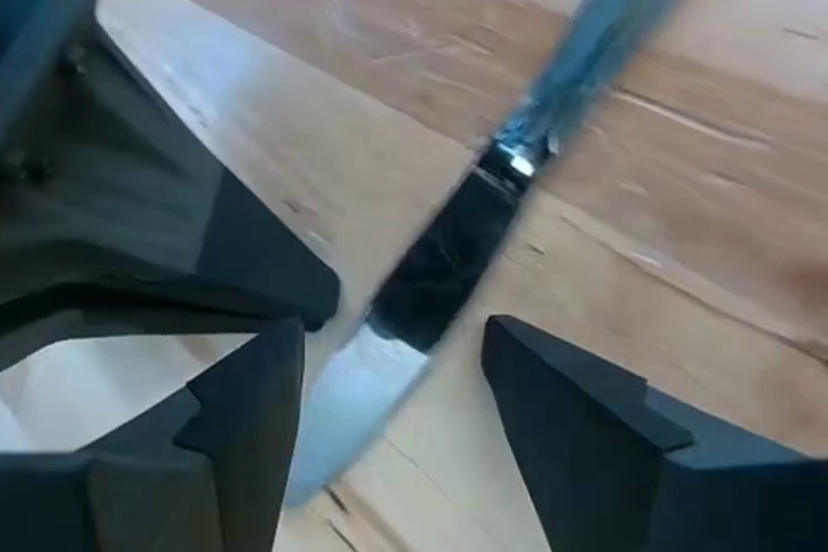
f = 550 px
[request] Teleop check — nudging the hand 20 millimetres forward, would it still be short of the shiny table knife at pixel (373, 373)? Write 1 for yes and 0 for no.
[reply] 0
